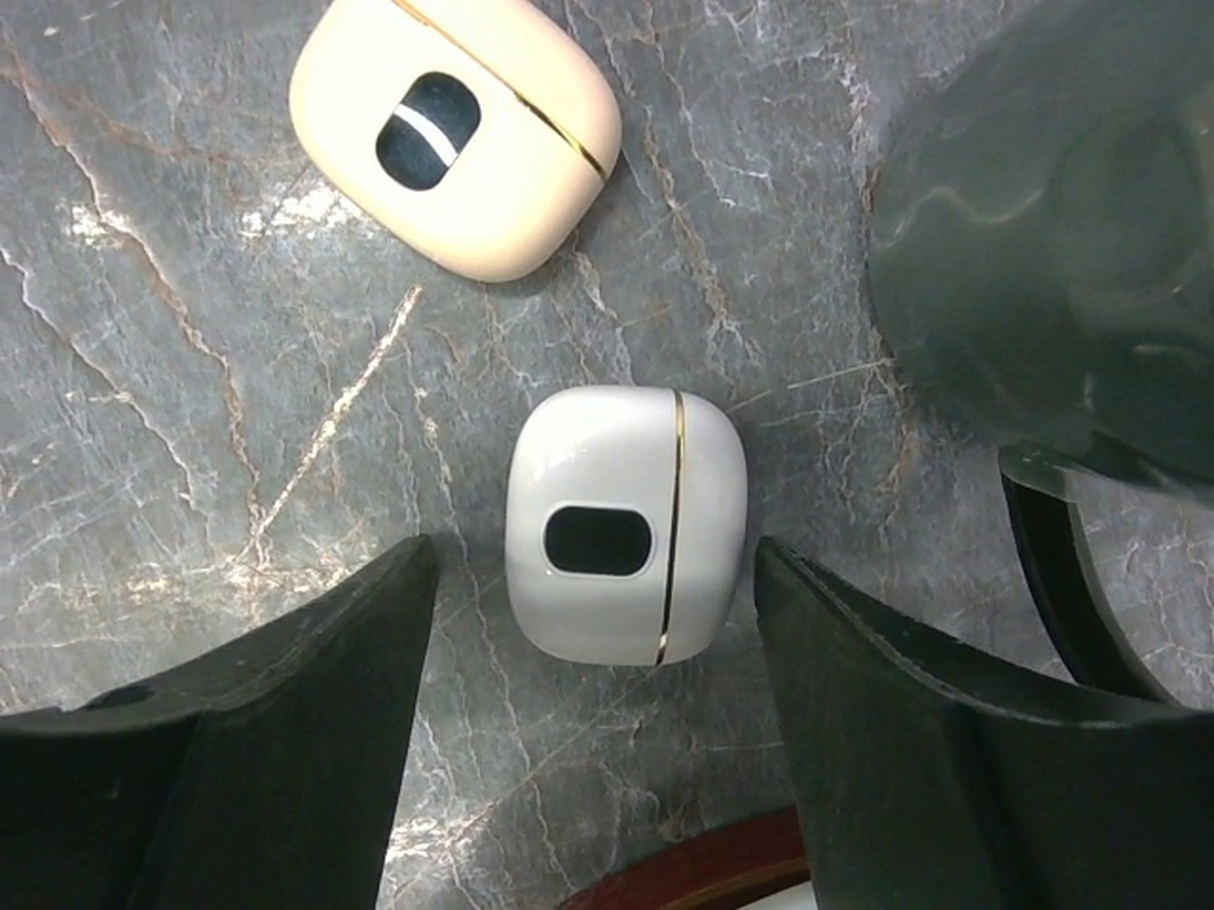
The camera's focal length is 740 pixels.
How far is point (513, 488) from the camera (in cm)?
13.6
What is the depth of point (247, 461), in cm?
14.8
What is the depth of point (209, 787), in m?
0.065
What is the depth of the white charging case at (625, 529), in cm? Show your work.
Physical size ≈ 5.1 cm
Endpoints: (618, 662), (633, 388)
Size in the image = √((633 − 618)² + (662 − 388)²) = 274 px
Distance = focal length × physical size ÷ size in the image = 740 × 5.1 ÷ 274 = 13.8 cm
